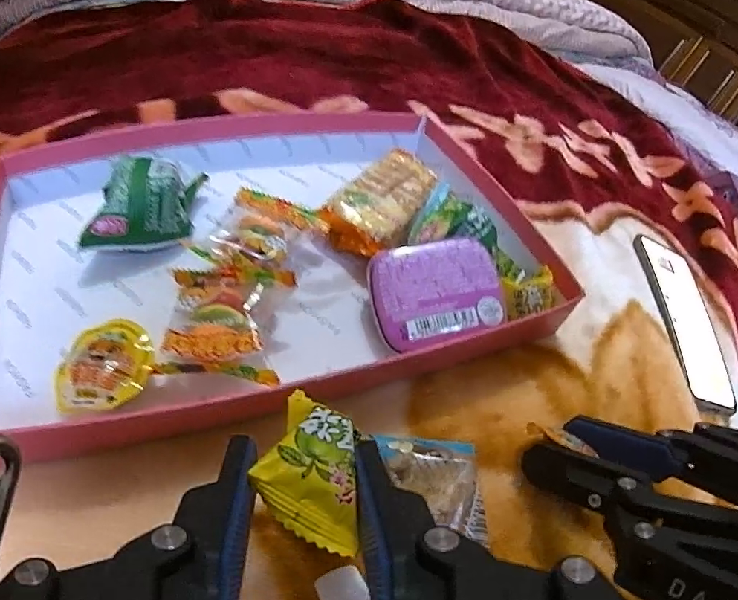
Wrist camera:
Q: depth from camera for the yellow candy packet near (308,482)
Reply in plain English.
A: The yellow candy packet near (308,482) is at a depth of 3.9 inches.
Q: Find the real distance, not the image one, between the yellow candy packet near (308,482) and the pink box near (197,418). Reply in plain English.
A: The Euclidean distance from the yellow candy packet near (308,482) to the pink box near (197,418) measures 2.3 inches.
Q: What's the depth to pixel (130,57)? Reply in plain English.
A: The photo places pixel (130,57) at a depth of 15.5 inches.
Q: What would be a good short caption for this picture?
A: Gripper picking up wrapped treats
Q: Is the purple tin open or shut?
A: Shut
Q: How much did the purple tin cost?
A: I can't tell the price of the purple tin from the photo.
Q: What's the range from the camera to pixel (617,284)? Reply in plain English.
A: From the viewpoint of this photo, pixel (617,284) is 11.4 inches away.
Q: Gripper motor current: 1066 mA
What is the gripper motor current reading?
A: The gripper motor current is 1066 mA.
